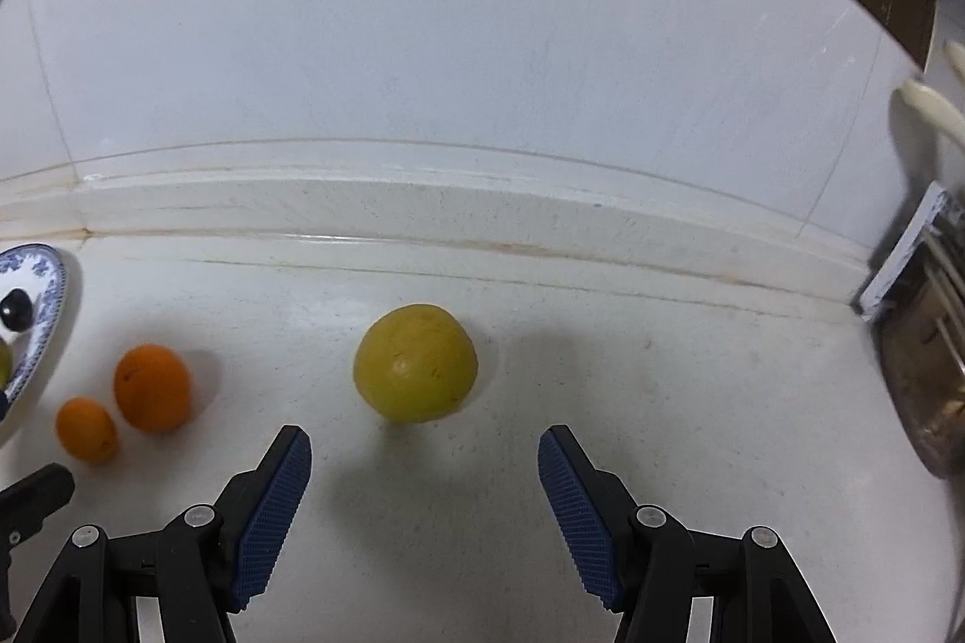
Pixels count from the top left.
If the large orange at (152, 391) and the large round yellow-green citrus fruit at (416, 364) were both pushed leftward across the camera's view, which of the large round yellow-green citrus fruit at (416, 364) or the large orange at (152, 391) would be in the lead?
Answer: the large orange
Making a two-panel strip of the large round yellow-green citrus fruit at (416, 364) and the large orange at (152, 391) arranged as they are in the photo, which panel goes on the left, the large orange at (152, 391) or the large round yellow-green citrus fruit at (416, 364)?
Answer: the large orange
